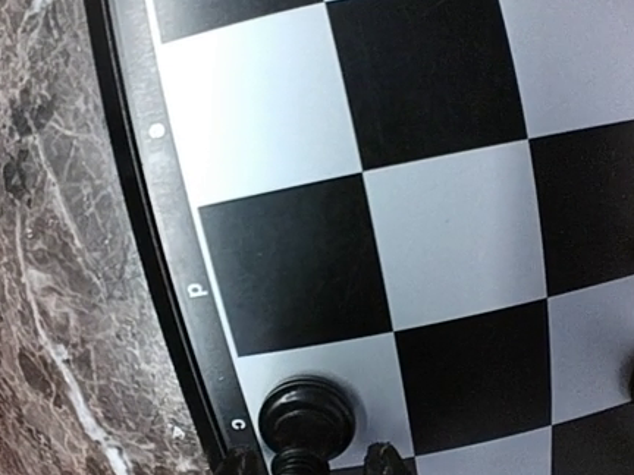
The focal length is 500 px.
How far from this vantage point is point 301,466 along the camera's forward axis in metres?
0.079

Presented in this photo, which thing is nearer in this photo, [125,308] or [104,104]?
[104,104]

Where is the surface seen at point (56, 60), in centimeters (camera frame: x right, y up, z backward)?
(-6.3, 4.2, -10.4)

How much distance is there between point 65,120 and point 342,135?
2.68 inches

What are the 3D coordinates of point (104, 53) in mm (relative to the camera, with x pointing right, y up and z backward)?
(-41, 36, -88)

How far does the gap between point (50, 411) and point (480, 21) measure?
147mm

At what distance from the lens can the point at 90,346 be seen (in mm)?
120

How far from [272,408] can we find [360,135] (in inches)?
2.13

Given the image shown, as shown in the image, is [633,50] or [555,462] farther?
[555,462]

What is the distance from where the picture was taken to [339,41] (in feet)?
0.277

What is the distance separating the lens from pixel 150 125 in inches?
3.54

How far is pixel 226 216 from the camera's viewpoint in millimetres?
93

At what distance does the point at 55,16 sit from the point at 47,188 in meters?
0.042

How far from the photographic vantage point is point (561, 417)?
9.9 centimetres

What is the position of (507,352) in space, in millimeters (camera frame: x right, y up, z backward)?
(38, -24, -96)

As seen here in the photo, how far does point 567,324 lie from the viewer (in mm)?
94

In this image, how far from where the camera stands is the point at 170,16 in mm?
85

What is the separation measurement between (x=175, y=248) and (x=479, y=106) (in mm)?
63

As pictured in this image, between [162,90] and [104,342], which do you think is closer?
[162,90]

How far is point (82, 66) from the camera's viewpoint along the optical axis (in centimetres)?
10.4

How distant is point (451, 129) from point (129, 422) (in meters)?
0.110
